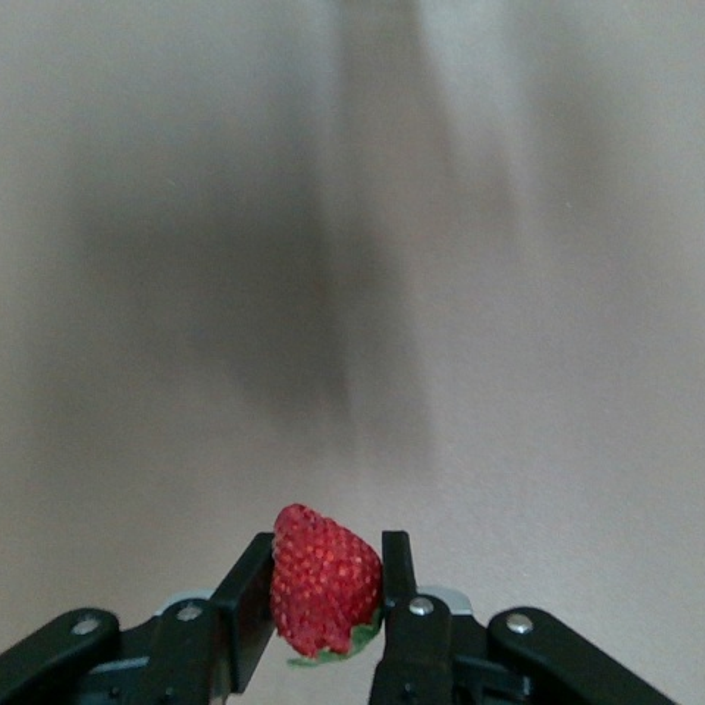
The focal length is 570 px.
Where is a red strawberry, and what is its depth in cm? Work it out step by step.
Position in the image: (328, 572)
Opposite edges: (322, 650), (330, 518)
Size in the image = sqrt((330 - 322)^2 + (650 - 518)^2) = 132 px
Physical size: about 2.9 cm
Depth = focal length * physical size / size in the image = 570 * 2.9 / 132 = 12.5 cm
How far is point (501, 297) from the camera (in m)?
0.246
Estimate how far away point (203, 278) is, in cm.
24.8
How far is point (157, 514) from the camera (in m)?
0.234
